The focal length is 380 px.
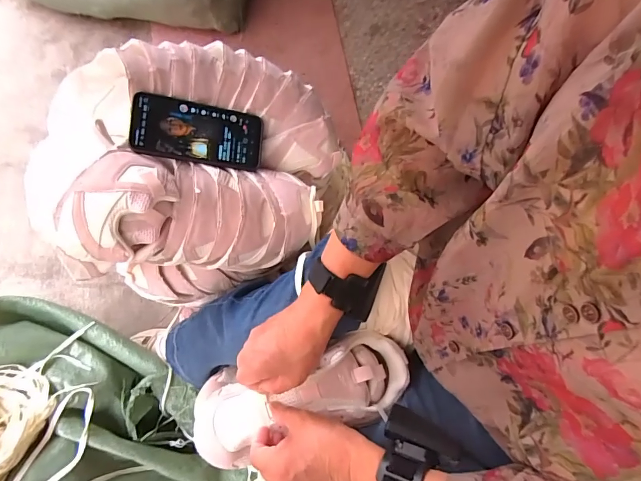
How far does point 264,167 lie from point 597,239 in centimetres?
45.2

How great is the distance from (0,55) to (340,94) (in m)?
0.91

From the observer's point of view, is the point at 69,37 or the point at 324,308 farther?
the point at 69,37

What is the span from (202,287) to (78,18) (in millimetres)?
891

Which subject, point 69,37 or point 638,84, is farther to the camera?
point 69,37

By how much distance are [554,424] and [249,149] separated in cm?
45.4

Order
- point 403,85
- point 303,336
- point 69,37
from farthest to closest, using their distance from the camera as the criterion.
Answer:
point 69,37, point 303,336, point 403,85

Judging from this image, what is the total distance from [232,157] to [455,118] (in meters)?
0.34

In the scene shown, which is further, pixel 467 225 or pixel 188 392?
pixel 188 392

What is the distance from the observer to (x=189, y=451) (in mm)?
693

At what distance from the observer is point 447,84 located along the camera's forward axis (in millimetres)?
257

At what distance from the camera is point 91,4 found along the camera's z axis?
940 millimetres

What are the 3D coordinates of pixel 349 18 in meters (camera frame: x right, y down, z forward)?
(0.084, -0.639, 1.093)

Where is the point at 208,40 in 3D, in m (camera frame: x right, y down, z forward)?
(-0.308, -0.550, 1.041)

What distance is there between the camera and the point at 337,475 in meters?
0.33

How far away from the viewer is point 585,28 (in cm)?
19.3

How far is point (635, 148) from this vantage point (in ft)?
0.60

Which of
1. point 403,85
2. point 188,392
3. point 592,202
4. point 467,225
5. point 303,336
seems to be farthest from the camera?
point 188,392

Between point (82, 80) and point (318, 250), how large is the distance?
44.4cm

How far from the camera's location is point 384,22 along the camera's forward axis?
1.10 metres

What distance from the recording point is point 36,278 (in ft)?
2.86

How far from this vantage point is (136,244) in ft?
1.53

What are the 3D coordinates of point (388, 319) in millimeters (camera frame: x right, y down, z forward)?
(76, 89, 427)
